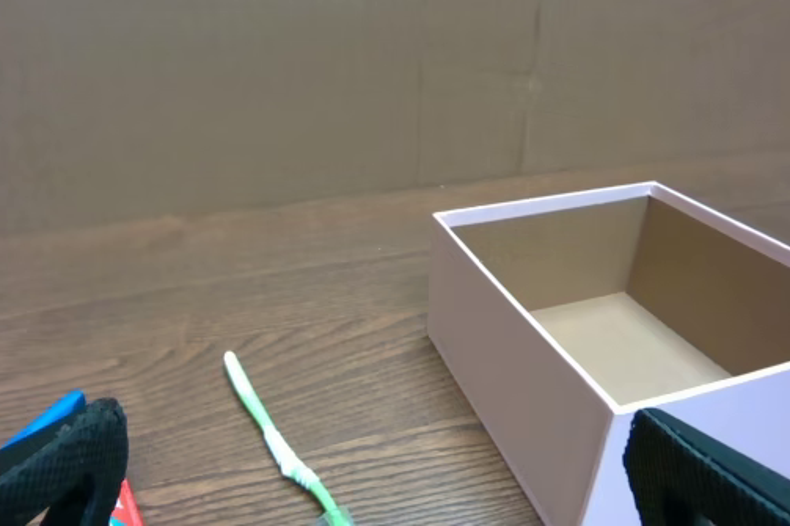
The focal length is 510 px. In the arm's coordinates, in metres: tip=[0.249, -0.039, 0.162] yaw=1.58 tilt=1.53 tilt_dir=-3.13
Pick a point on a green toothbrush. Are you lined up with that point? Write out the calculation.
Green toothbrush: at (274, 438)
Going straight down, the gripper lands: below the picture
Offset right in the picture ≈ -0.063 m
Offset up in the picture ≈ 0.139 m
Picture right, in the arm's axes = (cos(yaw), sin(yaw)) = (cos(1.58), sin(1.58)) = (-0.009, 1.000)
Picture up, in the arm's axes = (-sin(yaw), cos(yaw)) = (-1.000, -0.009)
Move = offset right * picture right + offset up * picture up = -0.063 * (-0.009, 1.000) + 0.139 * (-1.000, -0.009) = (-0.138, -0.064) m
Target = tip + move = (0.249, -0.039) + (-0.138, -0.064) = (0.111, -0.103) m
Distance to move = sqrt((-0.138)^2 + (-0.064)^2) = 0.152 m
Lined up (within 0.02 m)? 0.152 >= 0.02, so no
